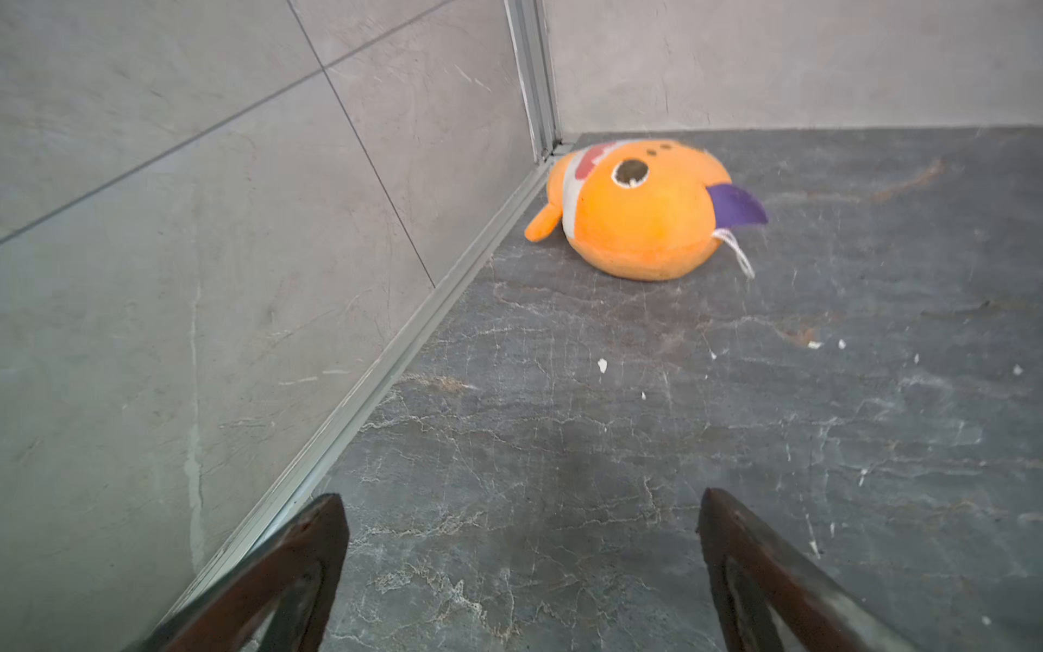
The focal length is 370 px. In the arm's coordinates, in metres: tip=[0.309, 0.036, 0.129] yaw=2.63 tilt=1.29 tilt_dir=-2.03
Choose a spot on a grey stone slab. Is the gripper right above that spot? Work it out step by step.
Grey stone slab: at (523, 474)
Going straight down, the gripper lands at: (569, 611)
Offset right in the picture ~ -0.021 m
Offset up in the picture ~ 0.063 m
Picture right, in the arm's axes = (cos(yaw), sin(yaw)) = (cos(2.63), sin(2.63)) = (-0.872, 0.490)
Picture up, in the arm's axes = (-sin(yaw), cos(yaw)) = (-0.490, -0.872)
Move = offset right * picture right + offset up * picture up = -0.021 * (-0.872, 0.490) + 0.063 * (-0.490, -0.872) = (-0.013, -0.065) m
Goal = tip + move = (0.309, 0.036) + (-0.013, -0.065) = (0.296, -0.029) m
Distance to move = sqrt((-0.013)**2 + (-0.065)**2) = 0.066 m
Lined up (within 0.02 m)? 0.066 >= 0.02, so no
